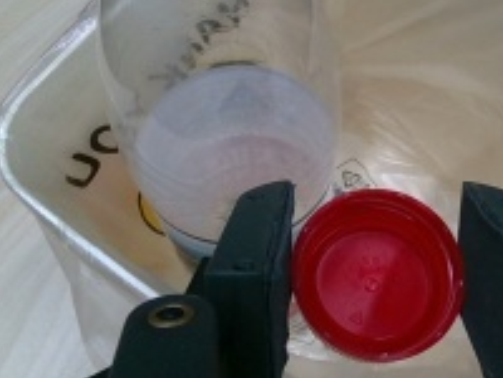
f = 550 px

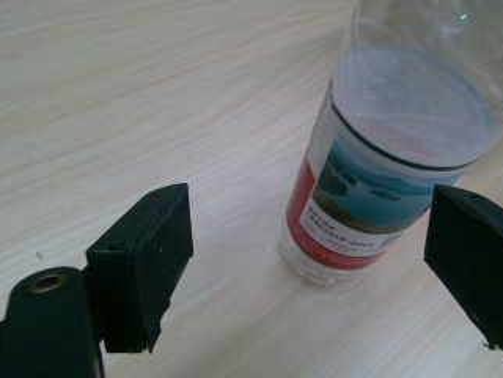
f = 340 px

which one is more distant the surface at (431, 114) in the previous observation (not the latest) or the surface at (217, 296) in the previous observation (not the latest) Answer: The surface at (431, 114) in the previous observation (not the latest).
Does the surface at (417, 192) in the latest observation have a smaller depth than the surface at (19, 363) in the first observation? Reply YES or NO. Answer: YES.
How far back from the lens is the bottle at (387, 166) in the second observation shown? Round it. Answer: 11 centimetres.
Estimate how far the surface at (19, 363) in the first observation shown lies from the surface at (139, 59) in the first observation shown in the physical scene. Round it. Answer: 22 centimetres.
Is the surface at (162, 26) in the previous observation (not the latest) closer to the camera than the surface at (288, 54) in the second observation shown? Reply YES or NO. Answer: YES.
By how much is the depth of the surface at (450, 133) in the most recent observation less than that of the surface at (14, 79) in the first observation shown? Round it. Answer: 26 centimetres.
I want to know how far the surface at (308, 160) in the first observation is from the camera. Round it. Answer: 14 centimetres.
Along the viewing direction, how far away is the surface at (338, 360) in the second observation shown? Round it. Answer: 19 centimetres.
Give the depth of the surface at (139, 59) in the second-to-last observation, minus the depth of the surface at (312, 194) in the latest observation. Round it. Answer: -3 centimetres.
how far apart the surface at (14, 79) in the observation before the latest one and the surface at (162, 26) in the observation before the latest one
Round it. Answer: 29 centimetres.
